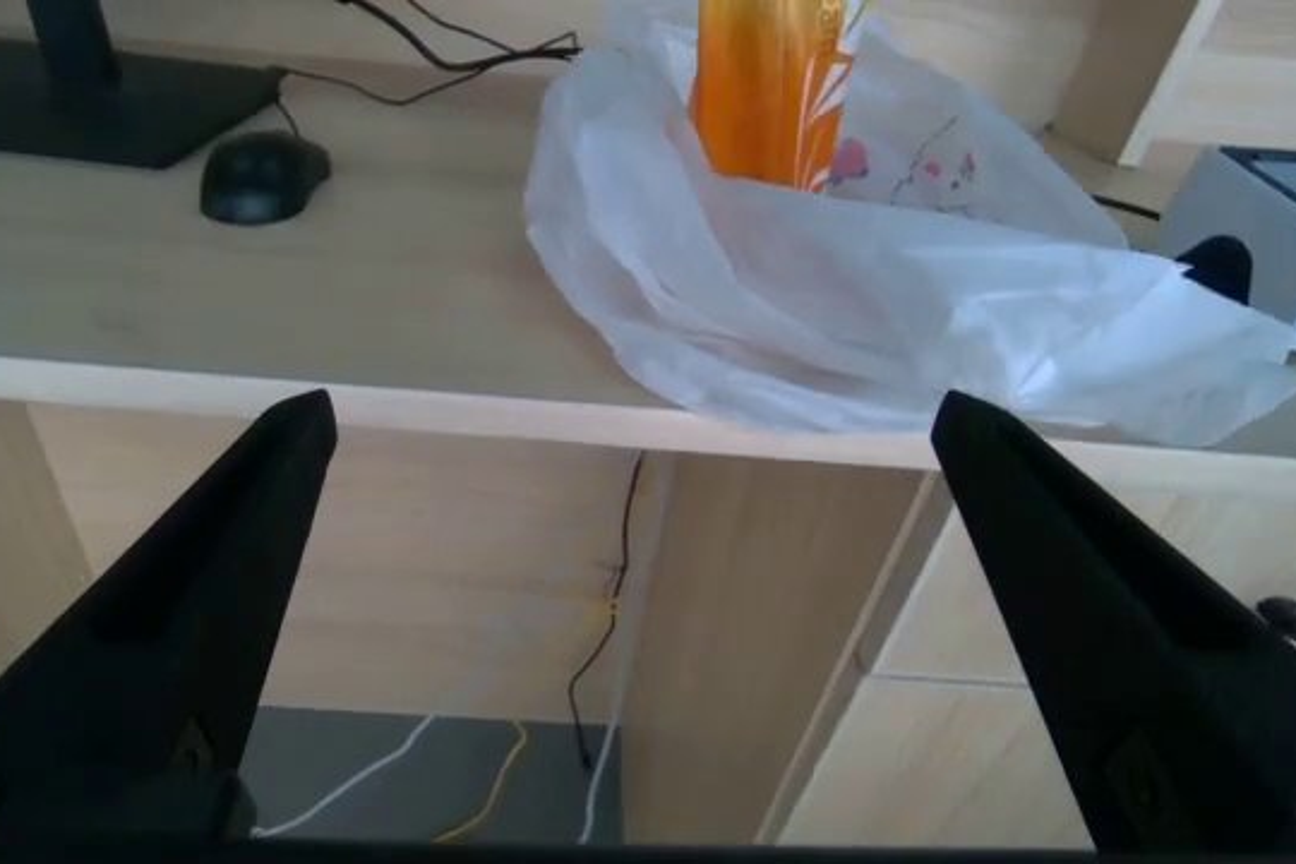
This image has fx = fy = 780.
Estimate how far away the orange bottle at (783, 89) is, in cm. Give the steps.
True span: about 5.5 cm
Edge pixels: (696, 81), (844, 96)
Span in the image = sqrt((844 - 696)^2 + (96 - 81)^2) = 149 px
Distance = focal length * true span / span in the image = 780 * 5.5 / 149 = 28.8 cm
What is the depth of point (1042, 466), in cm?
10.8
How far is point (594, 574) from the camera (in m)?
1.005
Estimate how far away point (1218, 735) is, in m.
0.070
